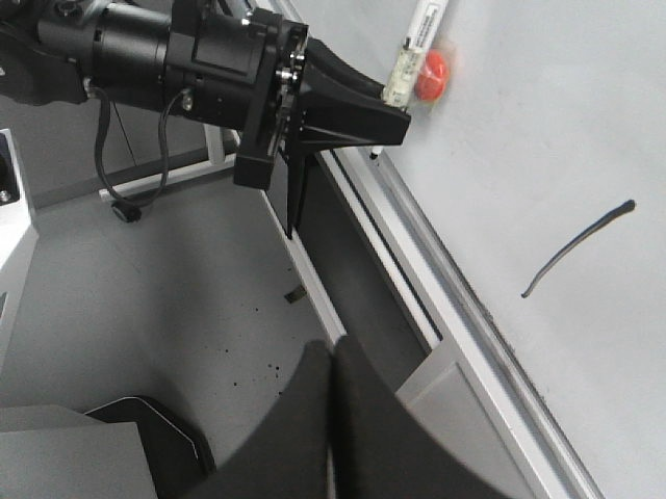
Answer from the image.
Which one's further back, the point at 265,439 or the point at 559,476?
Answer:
The point at 559,476, by depth.
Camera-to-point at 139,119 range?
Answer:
That's 112.4cm.
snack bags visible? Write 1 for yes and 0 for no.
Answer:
0
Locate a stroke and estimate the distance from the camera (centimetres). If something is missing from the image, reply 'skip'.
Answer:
573,244, 24.6cm
